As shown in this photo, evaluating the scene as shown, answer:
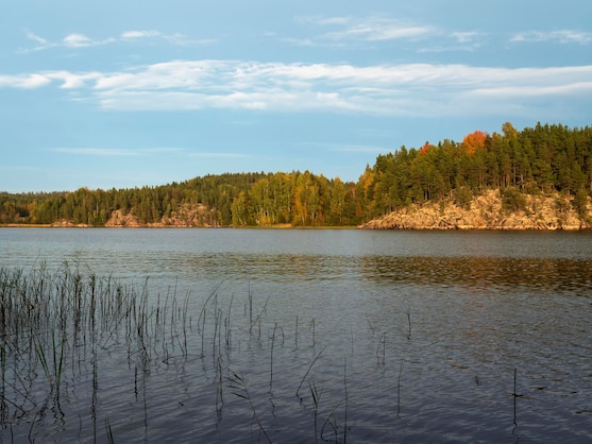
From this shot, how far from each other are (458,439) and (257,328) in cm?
1351

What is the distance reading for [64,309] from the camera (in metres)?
26.9

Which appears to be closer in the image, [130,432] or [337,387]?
[130,432]

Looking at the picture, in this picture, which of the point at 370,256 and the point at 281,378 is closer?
the point at 281,378

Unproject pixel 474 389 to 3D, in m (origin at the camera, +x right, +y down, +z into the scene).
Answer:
(5.64, 5.30, 16.80)

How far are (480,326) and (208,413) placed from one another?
639 inches

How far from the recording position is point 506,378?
1795 centimetres

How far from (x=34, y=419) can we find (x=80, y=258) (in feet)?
181

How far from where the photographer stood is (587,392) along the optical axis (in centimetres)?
1638

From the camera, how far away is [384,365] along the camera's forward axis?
19.3 m

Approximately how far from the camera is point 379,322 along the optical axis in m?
27.1

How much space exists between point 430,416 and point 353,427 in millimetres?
2301

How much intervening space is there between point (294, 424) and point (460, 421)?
445 cm

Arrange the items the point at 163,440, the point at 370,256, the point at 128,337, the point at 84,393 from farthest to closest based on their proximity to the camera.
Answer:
the point at 370,256 > the point at 128,337 > the point at 84,393 > the point at 163,440

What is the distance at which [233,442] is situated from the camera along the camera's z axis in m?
12.9

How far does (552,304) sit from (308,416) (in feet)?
77.1

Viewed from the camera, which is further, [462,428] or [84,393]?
[84,393]

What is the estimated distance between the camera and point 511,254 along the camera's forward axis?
71.7 meters

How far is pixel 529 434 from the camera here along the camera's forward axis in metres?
13.4

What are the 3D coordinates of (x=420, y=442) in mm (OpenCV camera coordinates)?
(3040, 5395, 12999)

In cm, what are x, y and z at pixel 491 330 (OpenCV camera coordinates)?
(929, 518, 2523)

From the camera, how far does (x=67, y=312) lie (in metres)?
26.7

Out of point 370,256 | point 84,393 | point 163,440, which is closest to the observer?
point 163,440
